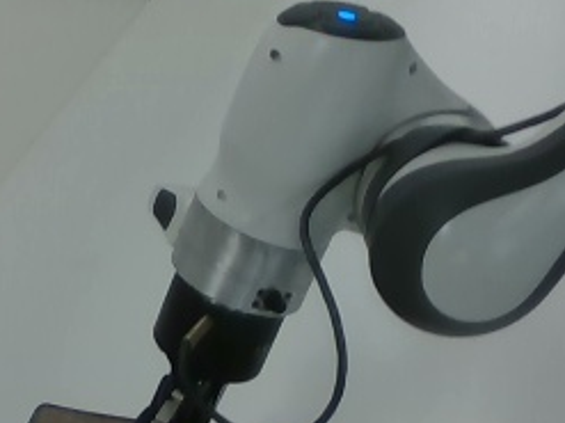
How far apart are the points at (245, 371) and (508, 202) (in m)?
0.212
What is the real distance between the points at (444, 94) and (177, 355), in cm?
22.1
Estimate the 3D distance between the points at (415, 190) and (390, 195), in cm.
1.9
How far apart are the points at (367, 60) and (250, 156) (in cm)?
8.3
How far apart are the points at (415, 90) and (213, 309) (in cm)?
18.3
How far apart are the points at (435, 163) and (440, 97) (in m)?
0.073
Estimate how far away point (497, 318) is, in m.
0.739
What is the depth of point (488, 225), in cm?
71.1
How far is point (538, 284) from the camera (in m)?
0.733
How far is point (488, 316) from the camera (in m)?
0.735
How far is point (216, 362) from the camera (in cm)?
85.0
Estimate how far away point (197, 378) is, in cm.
85.5
